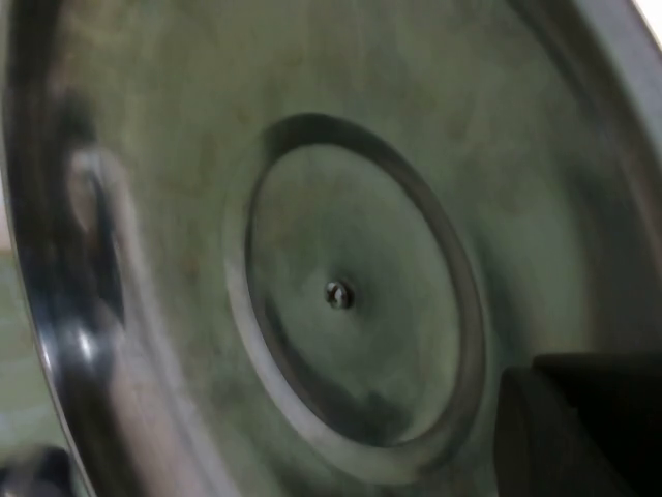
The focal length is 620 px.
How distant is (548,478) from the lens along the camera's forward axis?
0.075 meters

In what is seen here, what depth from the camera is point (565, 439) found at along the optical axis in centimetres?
8.4

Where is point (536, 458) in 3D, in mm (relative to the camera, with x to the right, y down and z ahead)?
(26, 25, 80)

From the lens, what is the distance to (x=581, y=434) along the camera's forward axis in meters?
0.085

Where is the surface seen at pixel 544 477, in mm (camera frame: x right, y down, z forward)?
(26, 26, 75)

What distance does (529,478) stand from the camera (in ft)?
0.249

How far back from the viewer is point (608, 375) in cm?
9.1

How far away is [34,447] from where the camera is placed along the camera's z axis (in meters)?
0.440

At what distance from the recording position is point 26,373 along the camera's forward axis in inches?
18.86

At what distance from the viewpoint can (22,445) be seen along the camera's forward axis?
438 millimetres

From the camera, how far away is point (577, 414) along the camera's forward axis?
0.095m
